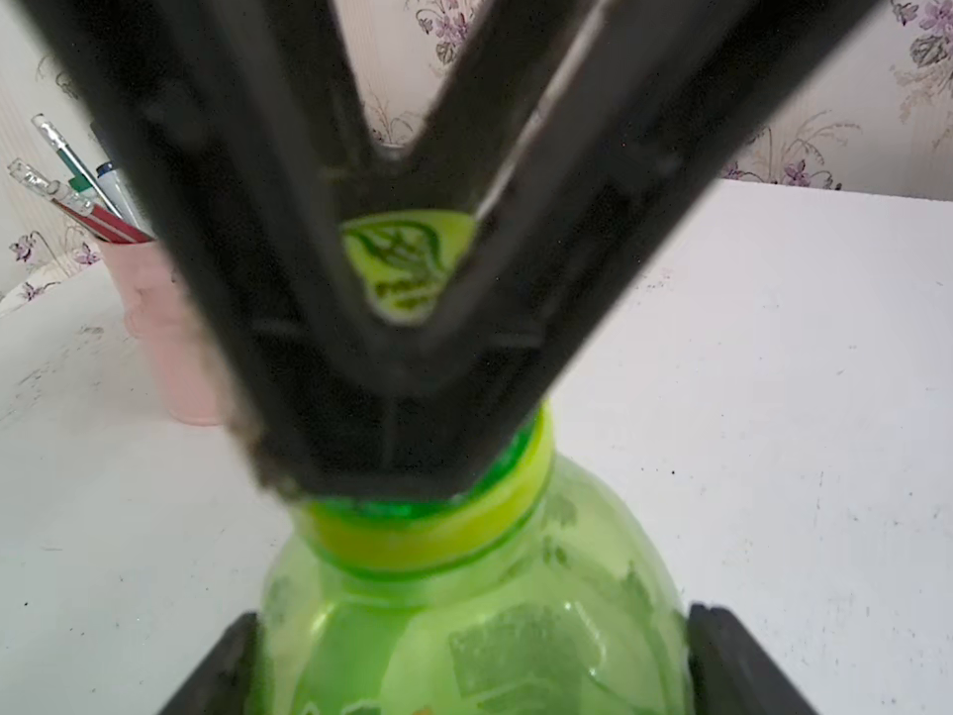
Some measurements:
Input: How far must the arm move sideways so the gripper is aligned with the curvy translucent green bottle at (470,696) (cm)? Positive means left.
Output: +0.2
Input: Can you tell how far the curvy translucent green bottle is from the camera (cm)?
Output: 7.5
